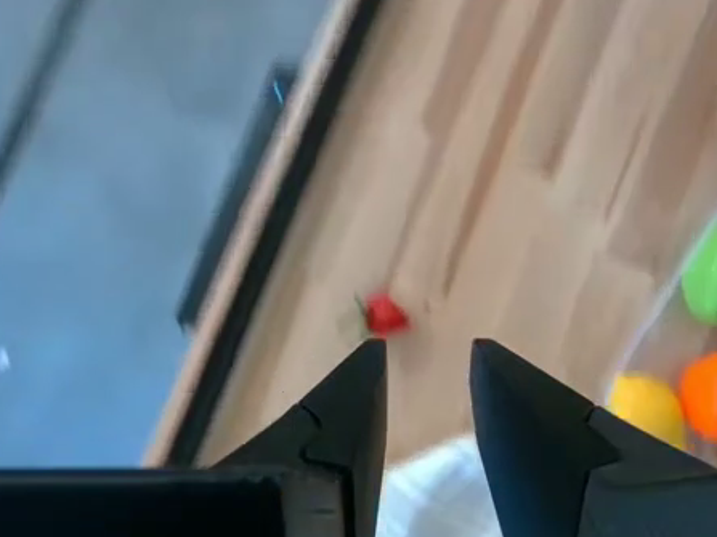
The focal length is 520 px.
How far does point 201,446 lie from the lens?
0.438 meters

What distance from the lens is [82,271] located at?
1553mm

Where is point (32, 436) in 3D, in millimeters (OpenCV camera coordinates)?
(-924, 480, 1517)

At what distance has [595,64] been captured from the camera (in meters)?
0.397

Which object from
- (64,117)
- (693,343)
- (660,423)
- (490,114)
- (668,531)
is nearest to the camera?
(668,531)

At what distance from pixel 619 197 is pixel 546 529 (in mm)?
366

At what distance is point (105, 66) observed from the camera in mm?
1636

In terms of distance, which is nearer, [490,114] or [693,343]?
[693,343]

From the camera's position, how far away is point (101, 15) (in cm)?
166.9

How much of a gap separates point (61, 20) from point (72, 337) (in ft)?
3.344

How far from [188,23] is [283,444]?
5.743 feet

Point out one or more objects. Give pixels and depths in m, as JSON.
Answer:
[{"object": "strawberry", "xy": [384, 313], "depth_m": 0.409}]

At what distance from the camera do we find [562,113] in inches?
15.72

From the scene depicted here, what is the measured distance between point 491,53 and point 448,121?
66 mm

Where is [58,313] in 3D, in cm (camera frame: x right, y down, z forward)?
(-87.0, 13.1, 155.6)

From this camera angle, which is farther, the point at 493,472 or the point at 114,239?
the point at 114,239

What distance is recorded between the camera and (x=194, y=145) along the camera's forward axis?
150.1cm

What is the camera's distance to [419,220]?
16.45 inches
